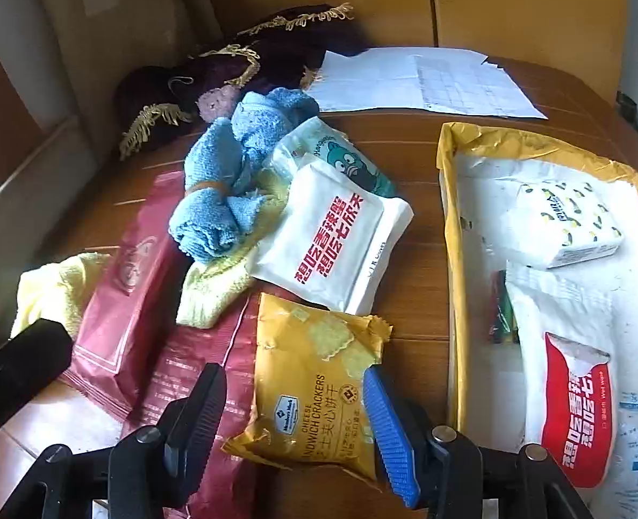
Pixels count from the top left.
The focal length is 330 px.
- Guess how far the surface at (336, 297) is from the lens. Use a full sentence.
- The distance between the lens and the surface at (336, 297) is 6.5 inches.
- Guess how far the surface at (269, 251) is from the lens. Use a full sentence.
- The distance between the lens and the surface at (269, 251) is 6.5 inches.
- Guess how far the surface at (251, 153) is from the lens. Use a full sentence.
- The distance between the lens and the surface at (251, 153) is 8.9 inches.
